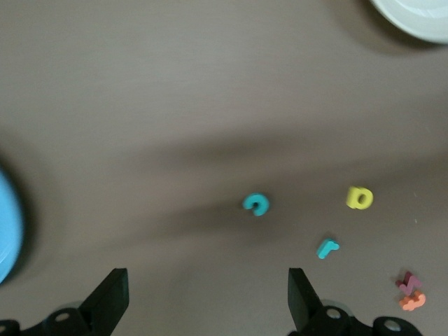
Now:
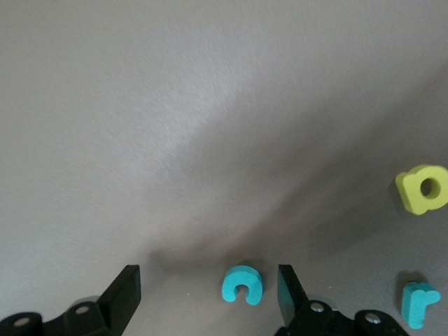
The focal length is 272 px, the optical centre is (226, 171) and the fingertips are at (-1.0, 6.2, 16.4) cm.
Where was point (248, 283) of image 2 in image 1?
[260, 202]
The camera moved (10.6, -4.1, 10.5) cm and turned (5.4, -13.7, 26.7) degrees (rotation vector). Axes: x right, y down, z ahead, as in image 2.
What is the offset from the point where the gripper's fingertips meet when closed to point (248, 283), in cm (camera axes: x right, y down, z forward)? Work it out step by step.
Match in image 1: (260, 202)
Lens distortion: small
Corrected for the turn = (260, 202) rotated by (-5.4, 13.7, -26.7) degrees = (346, 194)
Shift in x = 346 - 248 = 98 px
Pixels from centre = 346 - 226 = 120 px
Depth = (focal length * move right - pixels from centre * move ahead) / shift = (272 * 10.6 - 120 * 10.5) / 98 = (2883.2 - 1260) / 98 = 1623.2 / 98 = 16.6 cm
Right of the camera = (x - centre x) * depth / focal length = (248 - 226) * 16.6 / 272 = 1.3 cm
Down from the camera = (y - centre y) * depth / focal length = (283 - 171) * 16.6 / 272 = 6.8 cm
From the fingertips = (right, down, depth) - fingertips = (1.3, 6.8, 16.6) - (-1.0, 6.2, 16.4) = (2.3, 0.6, 0.2) cm
Would the fingertips close on that exact spot? maybe
